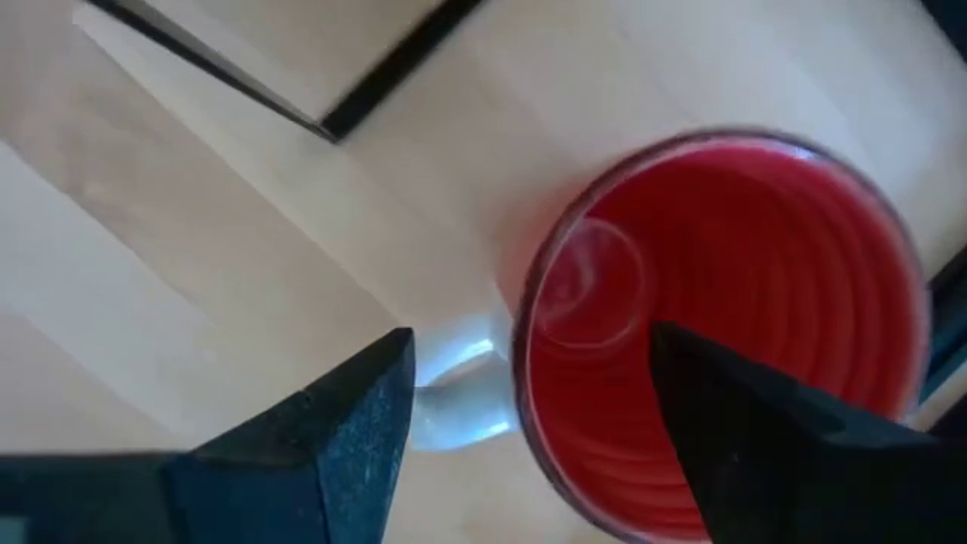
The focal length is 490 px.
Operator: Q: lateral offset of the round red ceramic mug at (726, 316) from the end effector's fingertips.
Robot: Right by 7.3 centimetres.
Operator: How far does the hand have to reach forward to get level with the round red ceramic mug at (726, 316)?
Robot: 5.8 centimetres.
